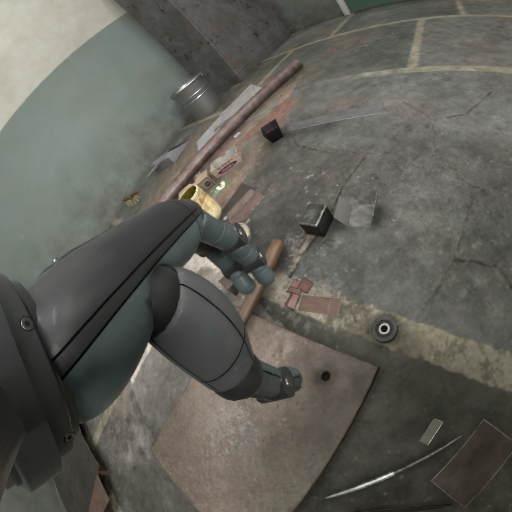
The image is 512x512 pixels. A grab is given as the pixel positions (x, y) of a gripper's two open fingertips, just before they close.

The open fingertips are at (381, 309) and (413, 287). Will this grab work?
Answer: No

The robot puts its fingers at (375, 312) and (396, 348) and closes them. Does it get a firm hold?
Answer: Yes

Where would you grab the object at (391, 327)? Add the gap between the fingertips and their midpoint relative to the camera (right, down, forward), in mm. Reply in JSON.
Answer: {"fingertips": [[368, 341], [402, 319]], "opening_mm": 63, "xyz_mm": [198, 114, 356]}

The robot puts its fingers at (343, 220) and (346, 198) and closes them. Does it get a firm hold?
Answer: No

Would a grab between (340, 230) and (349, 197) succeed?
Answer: Yes

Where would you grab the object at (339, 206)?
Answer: [[342, 227], [347, 199]]

